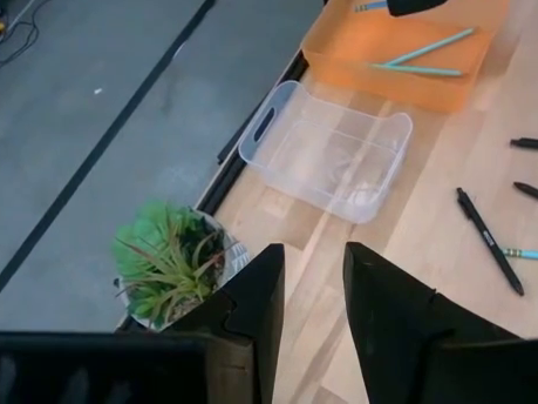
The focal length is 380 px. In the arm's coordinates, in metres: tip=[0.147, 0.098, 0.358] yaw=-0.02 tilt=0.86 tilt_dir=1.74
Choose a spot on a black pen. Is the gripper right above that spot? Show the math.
Black pen: pixel (464, 200)
Where the gripper would land: (361, 363)
Offset right in the image ≈ 0.148 m
Offset up in the image ≈ 0.185 m
Image right, in the arm's axes = (cos(yaw), sin(yaw)) = (cos(-0.02), sin(-0.02)) = (1.000, -0.020)
Image up, in the arm's axes = (-sin(yaw), cos(yaw)) = (0.020, 1.000)
Move = offset right × image right + offset up × image up = 0.148 × (1.000, -0.020) + 0.185 × (0.020, 1.000) = (0.152, 0.182) m
New position = tip + move = (0.147, 0.098) + (0.152, 0.182) = (0.299, 0.280) m
Length of the move = √(0.152² + 0.182²) = 0.237 m
Lined up (within 0.02 m)? 0.237 ≥ 0.02, so no
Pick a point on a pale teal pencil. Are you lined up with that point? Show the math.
Pale teal pencil: pixel (516, 253)
Where the gripper would land: (361, 363)
Offset right in the image ≈ 0.192 m
Offset up in the image ≈ 0.114 m
Image right, in the arm's axes = (cos(yaw), sin(yaw)) = (cos(-0.02), sin(-0.02)) = (1.000, -0.020)
Image up, in the arm's axes = (-sin(yaw), cos(yaw)) = (0.020, 1.000)
Move = offset right × image right + offset up × image up = 0.192 × (1.000, -0.020) + 0.114 × (0.020, 1.000) = (0.194, 0.110) m
New position = tip + move = (0.147, 0.098) + (0.194, 0.110) = (0.341, 0.208) m
Length of the move = √(0.194² + 0.110²) = 0.223 m
Lined up (within 0.02 m)? 0.223 ≥ 0.02, so no
